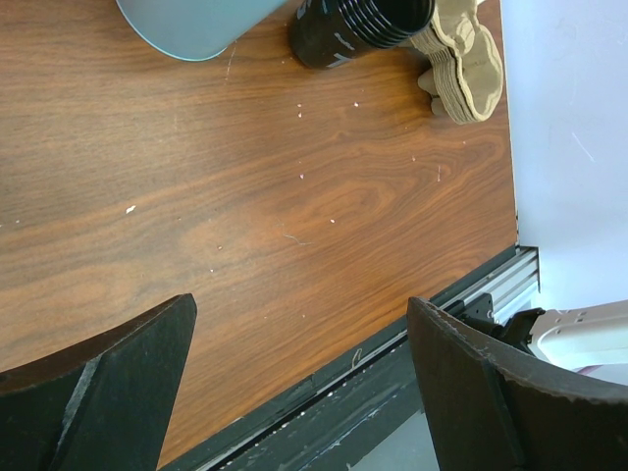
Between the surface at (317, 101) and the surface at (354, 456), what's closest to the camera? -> The surface at (317, 101)
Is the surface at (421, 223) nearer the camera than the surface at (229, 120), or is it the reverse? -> The surface at (229, 120)
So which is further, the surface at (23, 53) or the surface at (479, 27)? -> The surface at (479, 27)
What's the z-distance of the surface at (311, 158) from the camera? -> About 42 cm
